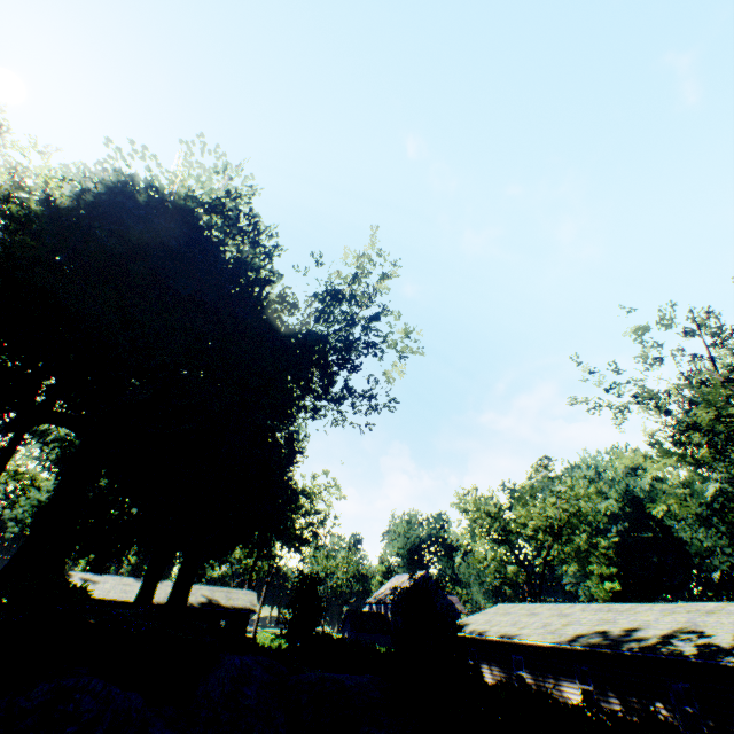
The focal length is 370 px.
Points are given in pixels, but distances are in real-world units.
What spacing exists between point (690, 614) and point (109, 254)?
3552 centimetres

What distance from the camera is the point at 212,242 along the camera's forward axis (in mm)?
22938

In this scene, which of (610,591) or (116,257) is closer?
(116,257)

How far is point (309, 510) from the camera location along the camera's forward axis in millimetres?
59562

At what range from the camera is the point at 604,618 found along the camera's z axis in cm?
2086

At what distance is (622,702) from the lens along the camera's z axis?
1686cm

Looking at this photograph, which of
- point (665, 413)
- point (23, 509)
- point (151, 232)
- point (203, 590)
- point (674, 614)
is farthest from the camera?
point (203, 590)

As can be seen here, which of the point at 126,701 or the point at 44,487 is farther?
the point at 44,487

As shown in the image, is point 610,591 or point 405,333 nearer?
point 405,333

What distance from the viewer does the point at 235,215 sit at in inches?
1056

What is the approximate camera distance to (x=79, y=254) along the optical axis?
2031cm

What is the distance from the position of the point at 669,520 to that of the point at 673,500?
29084mm

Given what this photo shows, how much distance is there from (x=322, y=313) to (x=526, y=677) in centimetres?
2476

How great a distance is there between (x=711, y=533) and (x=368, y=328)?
64.6 metres

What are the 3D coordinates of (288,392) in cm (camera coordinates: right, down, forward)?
(-405, 133, 1892)

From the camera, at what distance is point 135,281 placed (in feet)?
62.5

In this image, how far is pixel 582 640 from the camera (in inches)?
730

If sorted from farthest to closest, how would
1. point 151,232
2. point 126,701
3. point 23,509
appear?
point 23,509
point 151,232
point 126,701

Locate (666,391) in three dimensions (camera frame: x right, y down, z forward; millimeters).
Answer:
(22205, 1826, 27172)

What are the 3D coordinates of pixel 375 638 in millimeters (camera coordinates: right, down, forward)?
(1128, 35567, 48125)

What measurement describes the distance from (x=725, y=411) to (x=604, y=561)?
50.3m

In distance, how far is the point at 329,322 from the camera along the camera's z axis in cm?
1947

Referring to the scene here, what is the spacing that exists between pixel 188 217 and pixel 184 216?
122cm
